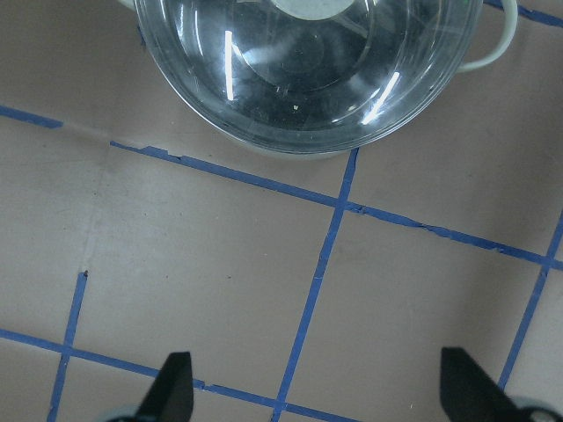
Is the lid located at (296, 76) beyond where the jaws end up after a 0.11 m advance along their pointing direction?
Yes.
